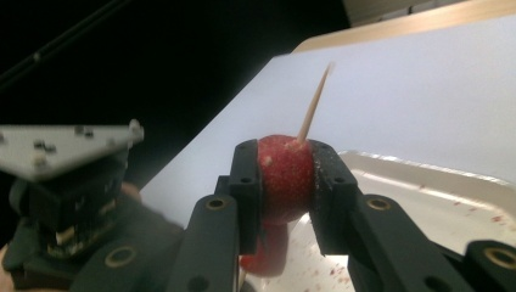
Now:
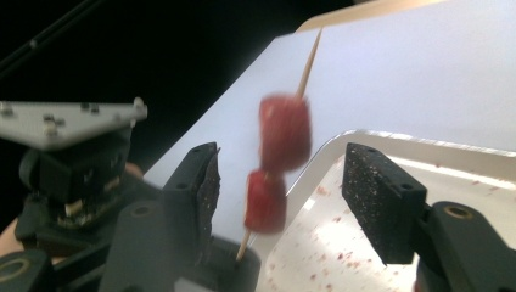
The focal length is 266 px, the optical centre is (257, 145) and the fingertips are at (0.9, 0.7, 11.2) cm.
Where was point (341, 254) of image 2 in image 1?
[333, 270]
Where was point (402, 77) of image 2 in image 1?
[392, 101]
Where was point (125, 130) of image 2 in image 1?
[121, 153]
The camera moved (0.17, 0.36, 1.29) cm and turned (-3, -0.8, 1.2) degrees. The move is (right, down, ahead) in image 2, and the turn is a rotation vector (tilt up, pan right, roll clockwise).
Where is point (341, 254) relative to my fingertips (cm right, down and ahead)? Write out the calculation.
Same point in image 1: (333, 270)
Lens distortion: small
With the camera's turn undone = (333, 270) rotated by (3, 0.8, -1.2) degrees = (338, 252)
Disparity in x = 338 - 341 = -3 px, too small to triangulate
Depth ≈ 17.6 cm
Right of the camera = (x - centre x) * depth / focal length = (341 - 257) * 17.6 / 266 = 5.6 cm
Down from the camera = (y - centre y) * depth / focal length = (254 - 145) * 17.6 / 266 = 7.2 cm
Offset = (right, down, depth) - fingertips = (5.6, 7.2, 17.6) - (0.9, 0.7, 11.2) = (4.7, 6.5, 6.4) cm
Between the fingers? no
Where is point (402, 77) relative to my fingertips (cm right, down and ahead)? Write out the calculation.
Same point in image 1: (392, 101)
Lens distortion: small
With the camera's turn undone = (392, 101) rotated by (3, 0.8, -1.2) degrees = (397, 83)
Disparity in y = 83 - 77 = 6 px, too small to triangulate
Depth ≈ 26.5 cm
Right of the camera ≈ 14.6 cm
Down from the camera ≈ -6.9 cm
Offset = (right, down, depth) - fingertips = (14.6, -6.9, 26.5) - (0.9, 0.7, 11.2) = (13.7, -7.6, 15.3) cm
Between the fingers? no
